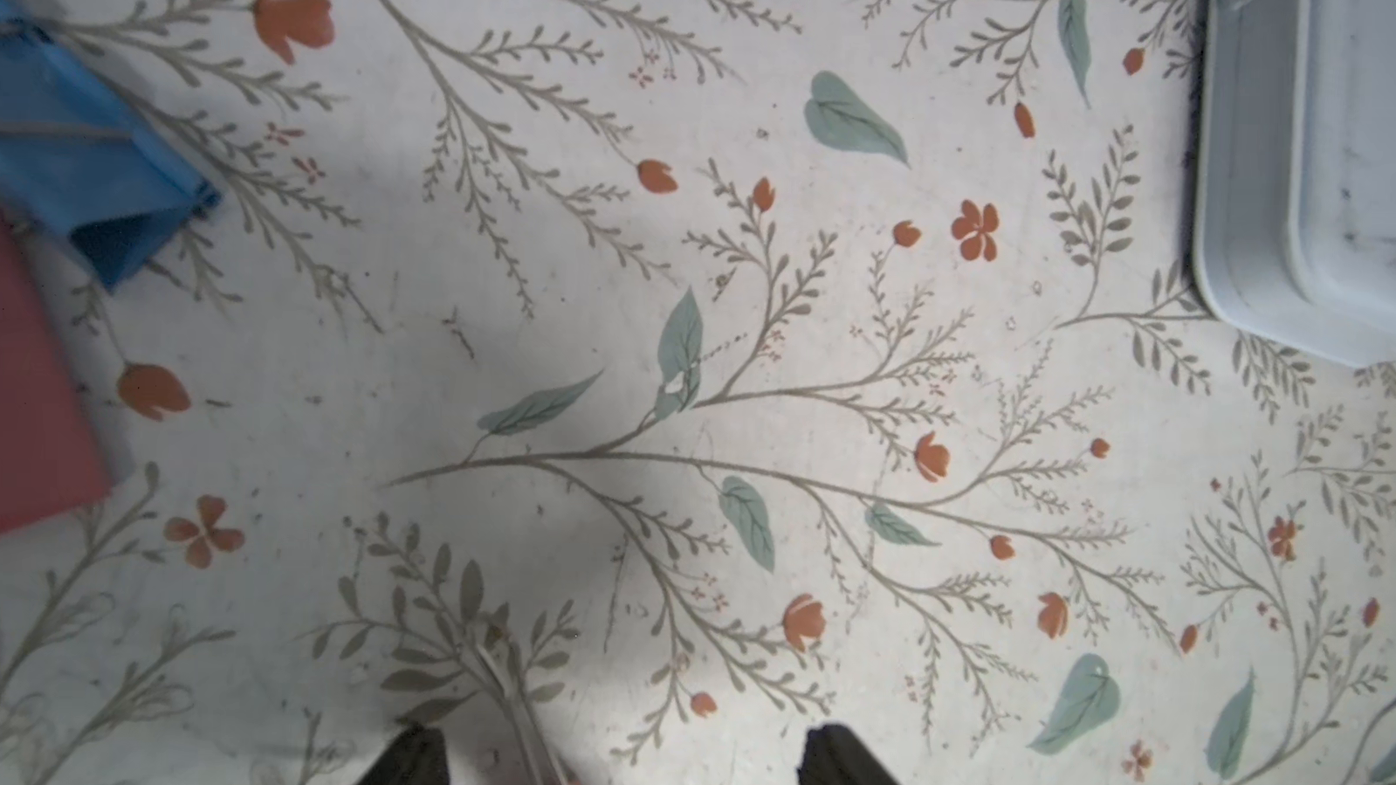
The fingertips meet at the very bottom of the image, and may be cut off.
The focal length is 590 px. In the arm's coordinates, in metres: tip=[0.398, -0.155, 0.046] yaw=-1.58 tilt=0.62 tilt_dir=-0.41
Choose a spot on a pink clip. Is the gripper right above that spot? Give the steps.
Pink clip: pixel (9, 465)
Going straight down, the gripper lands at: (577, 690)
Error right in the picture ≈ -0.093 m
Error up in the picture ≈ 0.045 m
Picture right, in the arm's axes = (cos(yaw), sin(yaw)) = (cos(-1.58), sin(-1.58)) = (-0.009, -1.000)
Picture up, in the arm's axes = (-sin(yaw), cos(yaw)) = (1.000, -0.009)
Move = error right × picture right + error up × picture up = -0.093 × (-0.009, -1.000) + 0.045 × (1.000, -0.009) = (0.046, 0.093) m
New position = tip + move = (0.398, -0.155) + (0.046, 0.093) = (0.444, -0.062) m
Distance to move = √(0.046² + 0.093²) = 0.104 m
Lined up (within 0.02 m)? 0.104 ≥ 0.02, so no
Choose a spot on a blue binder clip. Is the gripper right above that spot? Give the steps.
Blue binder clip: pixel (20, 113)
Going straight down, the gripper lands at: (577, 690)
Error right in the picture ≈ -0.096 m
Error up in the picture ≈ 0.099 m
Picture right, in the arm's axes = (cos(yaw), sin(yaw)) = (cos(-1.58), sin(-1.58)) = (-0.009, -1.000)
Picture up, in the arm's axes = (-sin(yaw), cos(yaw)) = (1.000, -0.009)
Move = error right × picture right + error up × picture up = -0.096 × (-0.009, -1.000) + 0.099 × (1.000, -0.009) = (0.100, 0.095) m
New position = tip + move = (0.398, -0.155) + (0.100, 0.095) = (0.498, -0.060) m
Distance to move = √(0.100² + 0.095²) = 0.138 m
Lined up (within 0.02 m)? 0.138 ≥ 0.02, so no
